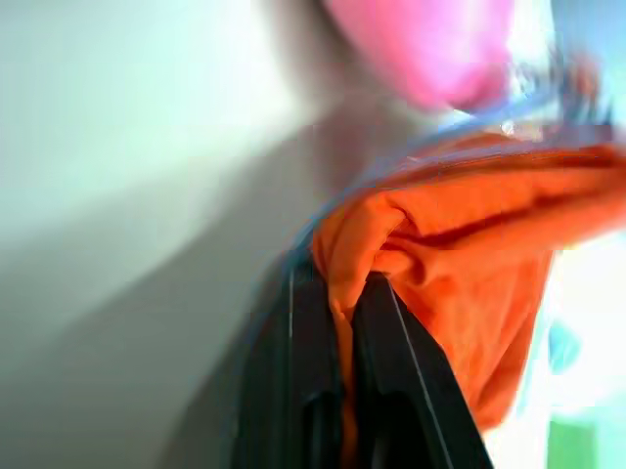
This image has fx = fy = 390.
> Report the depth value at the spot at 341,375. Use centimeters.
6.2
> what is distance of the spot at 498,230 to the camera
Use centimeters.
10.0
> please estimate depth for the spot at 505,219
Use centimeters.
10.2
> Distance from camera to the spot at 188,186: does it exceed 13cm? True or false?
False
